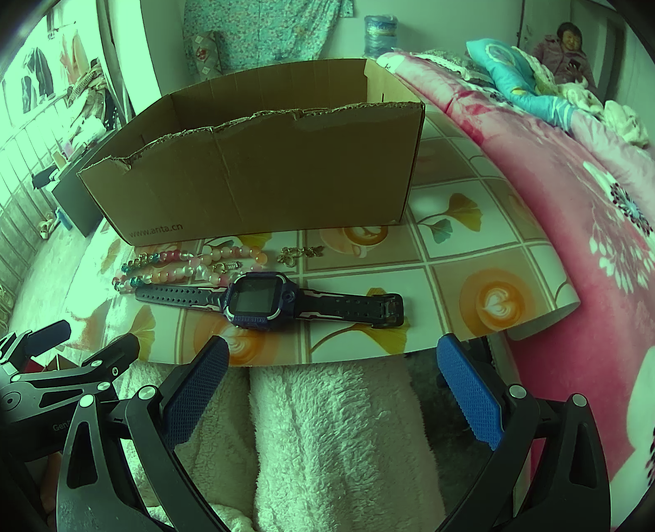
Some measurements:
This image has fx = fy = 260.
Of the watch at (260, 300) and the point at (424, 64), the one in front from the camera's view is the watch at (260, 300).
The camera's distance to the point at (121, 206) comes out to 0.164 meters.
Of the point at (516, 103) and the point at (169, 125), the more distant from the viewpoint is the point at (516, 103).
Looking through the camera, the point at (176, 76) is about 1.230 meters away.
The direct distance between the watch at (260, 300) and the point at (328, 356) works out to 0.054 meters.
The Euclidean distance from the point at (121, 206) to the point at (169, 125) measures 0.185 meters.
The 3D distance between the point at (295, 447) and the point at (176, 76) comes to 2.163 meters.
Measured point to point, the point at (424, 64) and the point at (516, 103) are 0.276 meters apart.
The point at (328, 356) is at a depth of 0.145 meters.
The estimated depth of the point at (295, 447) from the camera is 0.138 meters.
